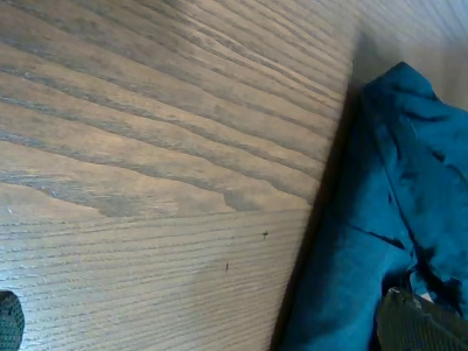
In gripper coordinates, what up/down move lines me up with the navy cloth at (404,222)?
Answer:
Down: 9.0cm
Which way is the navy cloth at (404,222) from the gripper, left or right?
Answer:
Right
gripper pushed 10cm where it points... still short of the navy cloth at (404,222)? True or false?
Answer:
True
